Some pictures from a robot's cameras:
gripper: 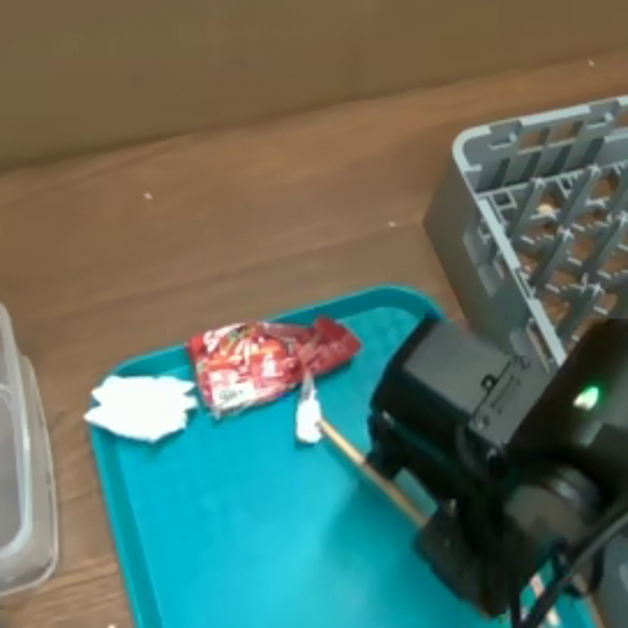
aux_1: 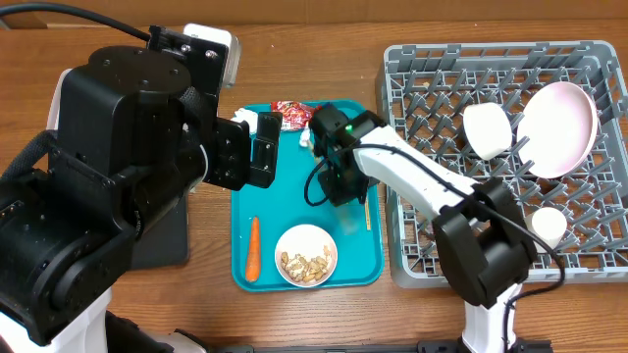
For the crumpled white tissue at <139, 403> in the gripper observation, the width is 4.8 cm.
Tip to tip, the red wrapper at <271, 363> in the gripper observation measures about 13.5 cm.
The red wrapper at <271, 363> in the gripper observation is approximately 6.0 cm in width.
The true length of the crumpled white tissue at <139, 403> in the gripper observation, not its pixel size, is 7.6 cm.
